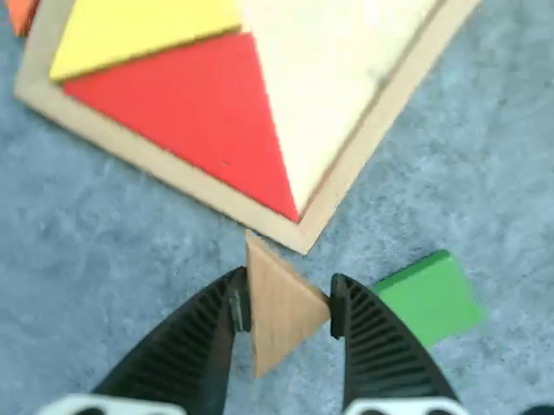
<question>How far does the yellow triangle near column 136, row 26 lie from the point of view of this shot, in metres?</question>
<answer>~0.133 metres</answer>
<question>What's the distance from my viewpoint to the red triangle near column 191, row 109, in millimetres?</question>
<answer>~142 millimetres</answer>
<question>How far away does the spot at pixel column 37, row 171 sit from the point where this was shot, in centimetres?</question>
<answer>~16.0 centimetres</answer>
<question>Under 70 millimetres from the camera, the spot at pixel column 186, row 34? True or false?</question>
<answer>false</answer>
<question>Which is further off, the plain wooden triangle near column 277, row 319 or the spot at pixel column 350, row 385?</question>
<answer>the plain wooden triangle near column 277, row 319</answer>
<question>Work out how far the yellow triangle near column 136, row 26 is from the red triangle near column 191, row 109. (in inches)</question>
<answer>~1.2 inches</answer>
